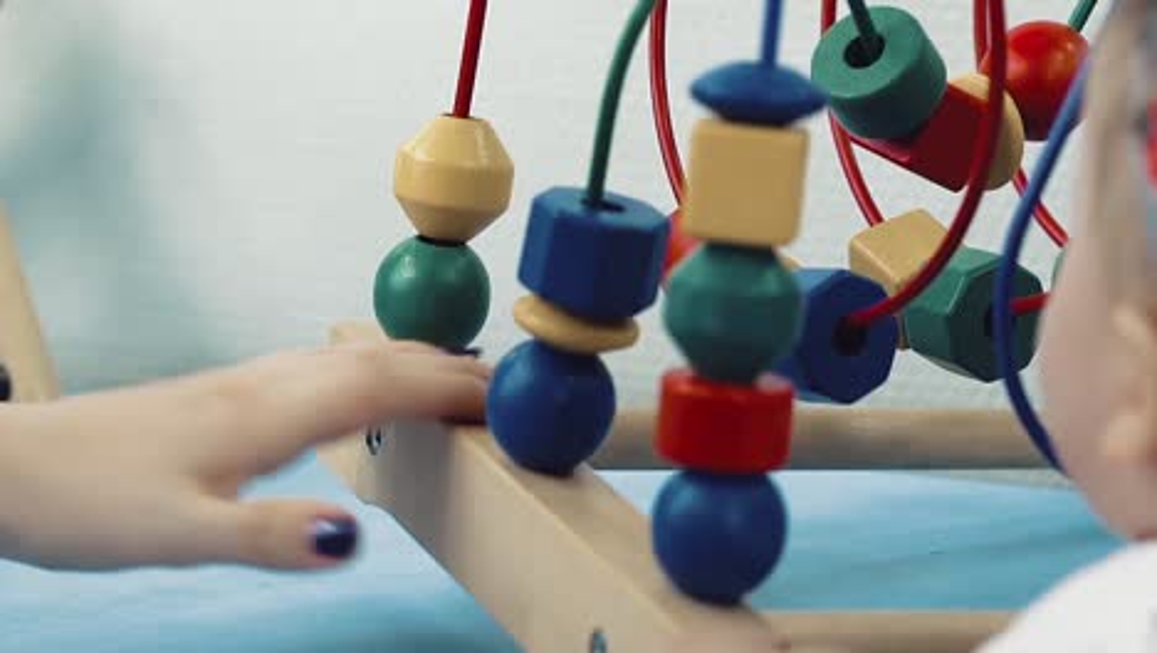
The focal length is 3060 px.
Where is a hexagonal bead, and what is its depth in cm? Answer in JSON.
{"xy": [594, 253], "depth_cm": 67.6}
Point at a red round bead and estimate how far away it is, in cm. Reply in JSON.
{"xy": [725, 424], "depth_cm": 62.1}
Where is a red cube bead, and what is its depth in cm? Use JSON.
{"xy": [938, 142], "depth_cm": 80.6}
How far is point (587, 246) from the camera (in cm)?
67.7
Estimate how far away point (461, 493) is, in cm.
73.6
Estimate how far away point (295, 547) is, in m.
0.648
